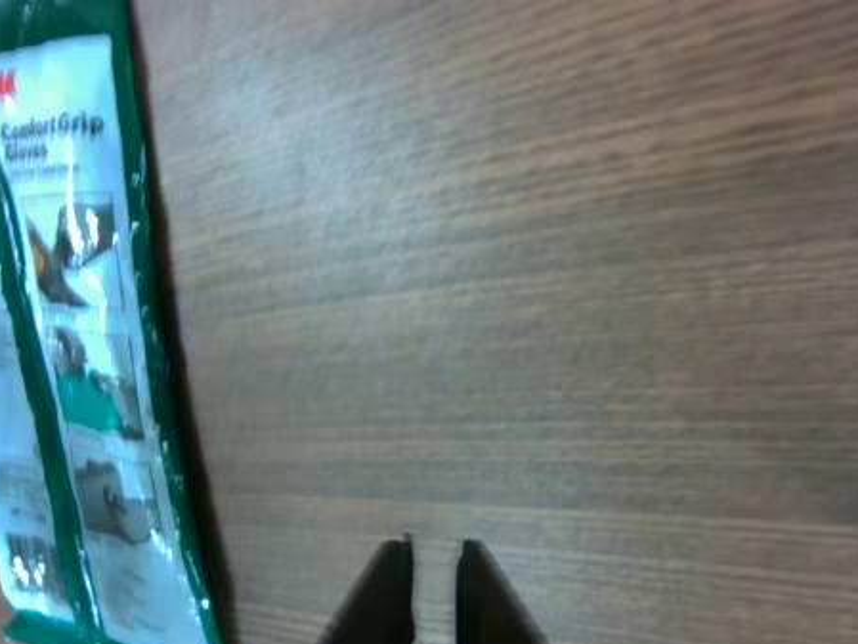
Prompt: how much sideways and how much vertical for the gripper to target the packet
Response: 14.5 cm left; 6.9 cm up

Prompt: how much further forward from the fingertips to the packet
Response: 15.4 cm

